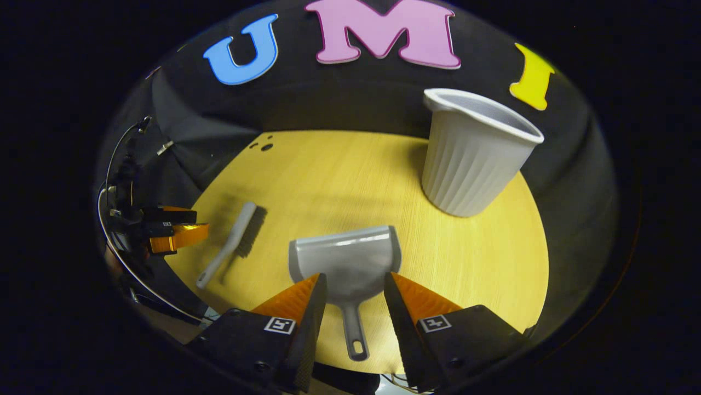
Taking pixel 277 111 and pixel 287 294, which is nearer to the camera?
pixel 287 294

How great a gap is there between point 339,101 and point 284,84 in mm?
199

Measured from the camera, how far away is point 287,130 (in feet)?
2.179

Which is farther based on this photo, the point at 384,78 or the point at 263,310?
the point at 384,78

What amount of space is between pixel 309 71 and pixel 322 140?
296mm

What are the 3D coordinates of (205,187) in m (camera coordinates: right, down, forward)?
(-0.711, -0.080, 0.629)

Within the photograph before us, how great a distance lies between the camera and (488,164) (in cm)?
20.6

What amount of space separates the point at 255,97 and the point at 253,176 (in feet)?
1.146

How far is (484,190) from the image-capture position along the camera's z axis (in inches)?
9.91

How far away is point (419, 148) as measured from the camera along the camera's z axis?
20.69 inches

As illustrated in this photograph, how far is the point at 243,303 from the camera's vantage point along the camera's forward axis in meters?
0.252

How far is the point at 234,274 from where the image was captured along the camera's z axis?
294 millimetres

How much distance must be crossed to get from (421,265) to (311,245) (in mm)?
206

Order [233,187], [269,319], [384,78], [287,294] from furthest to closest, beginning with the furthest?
[233,187]
[384,78]
[287,294]
[269,319]

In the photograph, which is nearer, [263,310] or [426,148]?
[263,310]

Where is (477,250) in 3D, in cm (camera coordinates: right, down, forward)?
(26.5, 11.7, 28.6)

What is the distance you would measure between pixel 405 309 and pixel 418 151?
0.534 m

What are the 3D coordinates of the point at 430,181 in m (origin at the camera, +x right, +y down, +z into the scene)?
(0.169, -0.048, 0.345)

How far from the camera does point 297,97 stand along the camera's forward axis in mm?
470

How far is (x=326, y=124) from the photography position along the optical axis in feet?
1.953

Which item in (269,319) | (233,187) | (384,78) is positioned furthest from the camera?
(233,187)

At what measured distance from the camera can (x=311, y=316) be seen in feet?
0.268

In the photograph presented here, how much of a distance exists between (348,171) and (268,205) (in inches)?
9.41
